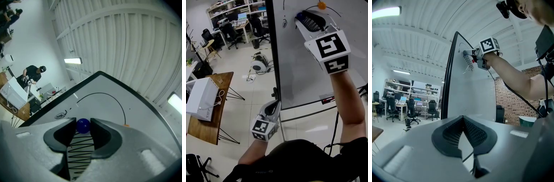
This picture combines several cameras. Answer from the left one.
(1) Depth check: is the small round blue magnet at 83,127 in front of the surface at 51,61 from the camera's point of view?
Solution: yes
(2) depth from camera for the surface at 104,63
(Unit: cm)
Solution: around 143.4 cm
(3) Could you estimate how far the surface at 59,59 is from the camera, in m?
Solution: around 2.369 m
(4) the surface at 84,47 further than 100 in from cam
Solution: no
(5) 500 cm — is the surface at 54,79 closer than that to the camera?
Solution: yes
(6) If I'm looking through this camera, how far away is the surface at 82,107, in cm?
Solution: around 12.0 cm
